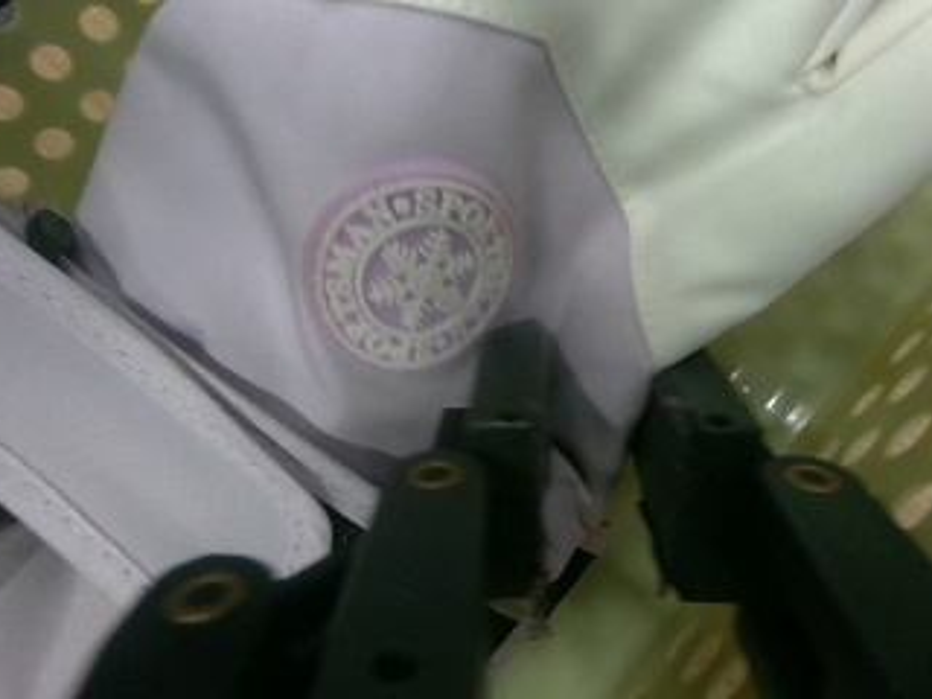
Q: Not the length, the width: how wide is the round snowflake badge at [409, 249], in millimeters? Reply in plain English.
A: Close to 28 millimeters.
